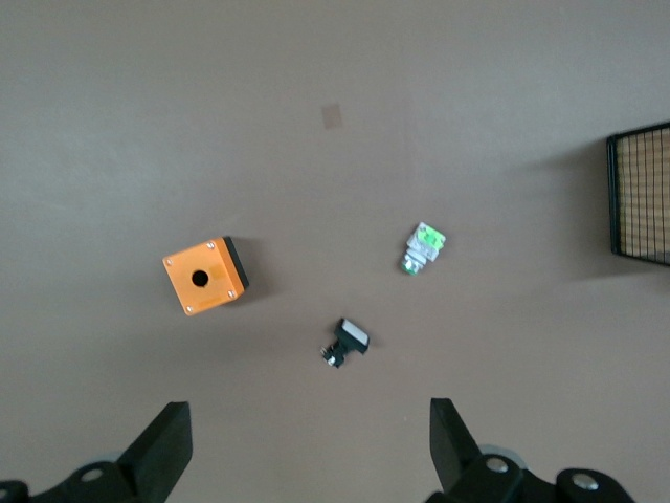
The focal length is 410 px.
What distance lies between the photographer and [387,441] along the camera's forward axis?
0.591 meters

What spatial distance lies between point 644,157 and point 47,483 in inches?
37.88

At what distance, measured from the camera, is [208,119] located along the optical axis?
0.530m

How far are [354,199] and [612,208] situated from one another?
340 millimetres

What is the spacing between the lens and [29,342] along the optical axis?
58.3cm

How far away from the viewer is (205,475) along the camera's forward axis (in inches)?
23.93

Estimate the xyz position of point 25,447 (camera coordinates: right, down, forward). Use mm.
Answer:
(-472, 289, 608)

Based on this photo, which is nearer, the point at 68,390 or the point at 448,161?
the point at 448,161

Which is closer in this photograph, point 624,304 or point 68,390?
point 624,304

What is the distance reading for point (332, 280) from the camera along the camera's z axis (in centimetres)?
55.7

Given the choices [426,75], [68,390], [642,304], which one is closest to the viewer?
[426,75]

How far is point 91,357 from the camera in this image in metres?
0.584

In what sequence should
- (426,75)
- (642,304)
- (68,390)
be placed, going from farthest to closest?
(68,390) > (642,304) > (426,75)

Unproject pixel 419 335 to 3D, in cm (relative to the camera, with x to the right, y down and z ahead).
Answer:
(11.3, 11.1, 56.5)

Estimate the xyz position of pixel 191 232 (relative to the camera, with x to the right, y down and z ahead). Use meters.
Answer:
(-0.201, -0.033, 0.553)

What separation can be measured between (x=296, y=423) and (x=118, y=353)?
277 millimetres

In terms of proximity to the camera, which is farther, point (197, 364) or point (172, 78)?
point (197, 364)

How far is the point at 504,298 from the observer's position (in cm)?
55.3

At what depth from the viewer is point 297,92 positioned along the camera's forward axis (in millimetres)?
522

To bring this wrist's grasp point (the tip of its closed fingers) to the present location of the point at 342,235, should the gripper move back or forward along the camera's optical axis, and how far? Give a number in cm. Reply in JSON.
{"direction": "forward", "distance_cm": 38.3}

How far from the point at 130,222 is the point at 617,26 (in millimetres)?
676

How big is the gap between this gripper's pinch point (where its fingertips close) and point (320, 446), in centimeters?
48.3

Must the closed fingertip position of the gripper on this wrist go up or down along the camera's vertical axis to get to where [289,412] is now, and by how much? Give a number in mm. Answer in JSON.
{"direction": "down", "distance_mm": 165}

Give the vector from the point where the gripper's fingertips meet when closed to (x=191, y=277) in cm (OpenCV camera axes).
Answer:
(-17.1, -3.6, 33.4)

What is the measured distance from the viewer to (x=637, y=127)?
516 millimetres

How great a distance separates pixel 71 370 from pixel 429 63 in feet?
2.153

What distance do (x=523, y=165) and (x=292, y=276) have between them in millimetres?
340
